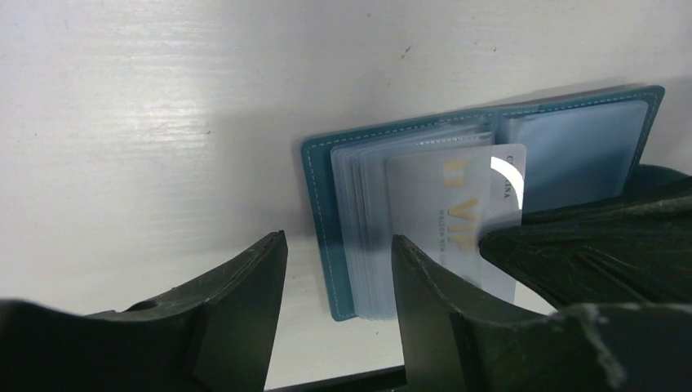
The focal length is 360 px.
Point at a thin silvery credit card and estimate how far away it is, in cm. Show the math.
Position in the image: (454, 188)
Opposite edges: (390, 214), (520, 223)
Span in the image = √((520 - 390)² + (223 - 214)²) = 130 px
Real span ≈ 5.8 cm
Depth = focal length × real span / span in the image = 360 × 5.8 / 130 = 16.1 cm
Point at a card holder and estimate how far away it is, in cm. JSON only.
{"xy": [583, 131], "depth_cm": 15.0}
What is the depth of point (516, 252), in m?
0.141
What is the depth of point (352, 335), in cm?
20.7
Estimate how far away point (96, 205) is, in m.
0.138
